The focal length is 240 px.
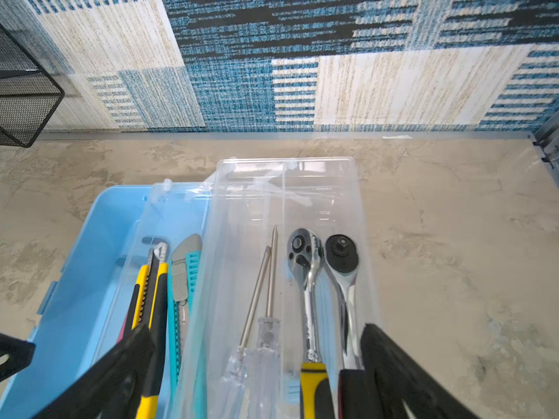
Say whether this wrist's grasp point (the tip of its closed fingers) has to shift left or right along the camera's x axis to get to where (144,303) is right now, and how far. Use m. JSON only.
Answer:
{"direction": "left", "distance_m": 0.111}

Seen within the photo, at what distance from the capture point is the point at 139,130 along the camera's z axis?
1.568 feet

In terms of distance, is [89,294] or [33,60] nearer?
[89,294]

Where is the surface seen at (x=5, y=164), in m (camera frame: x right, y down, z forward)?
(-0.573, -0.087, 0.434)

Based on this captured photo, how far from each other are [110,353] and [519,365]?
34.2cm

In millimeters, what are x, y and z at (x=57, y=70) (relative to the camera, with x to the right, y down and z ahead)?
(-402, -237, 384)

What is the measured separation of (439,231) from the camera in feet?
1.04

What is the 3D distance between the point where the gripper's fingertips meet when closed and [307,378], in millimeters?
70

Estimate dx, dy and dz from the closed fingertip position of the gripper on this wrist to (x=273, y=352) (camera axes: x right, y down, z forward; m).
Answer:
(0.006, 0.036, 0.058)

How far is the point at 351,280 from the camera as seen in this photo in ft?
0.56

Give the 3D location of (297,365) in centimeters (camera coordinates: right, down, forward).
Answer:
(1.0, 9.0, 14.9)

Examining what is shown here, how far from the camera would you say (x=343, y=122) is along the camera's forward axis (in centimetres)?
43.0

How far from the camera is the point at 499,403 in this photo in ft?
0.77

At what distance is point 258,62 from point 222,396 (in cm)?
38.5

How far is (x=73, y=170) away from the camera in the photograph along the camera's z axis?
0.41m

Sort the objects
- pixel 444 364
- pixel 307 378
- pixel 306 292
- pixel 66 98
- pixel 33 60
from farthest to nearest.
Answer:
pixel 66 98, pixel 33 60, pixel 444 364, pixel 306 292, pixel 307 378

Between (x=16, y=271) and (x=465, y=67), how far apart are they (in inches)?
27.50

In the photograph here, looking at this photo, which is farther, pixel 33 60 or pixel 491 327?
pixel 33 60

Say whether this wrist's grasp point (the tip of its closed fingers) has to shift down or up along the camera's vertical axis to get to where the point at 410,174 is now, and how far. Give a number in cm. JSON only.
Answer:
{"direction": "up", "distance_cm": 9.6}

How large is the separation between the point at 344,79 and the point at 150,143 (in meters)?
0.36

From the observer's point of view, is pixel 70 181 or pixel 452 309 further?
pixel 70 181

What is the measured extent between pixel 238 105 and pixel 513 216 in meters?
0.42

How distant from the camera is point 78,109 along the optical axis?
17.59 inches

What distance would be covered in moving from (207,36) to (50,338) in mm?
403

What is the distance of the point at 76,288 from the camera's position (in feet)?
0.83

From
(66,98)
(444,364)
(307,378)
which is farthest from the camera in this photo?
(66,98)

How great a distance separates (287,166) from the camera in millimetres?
223
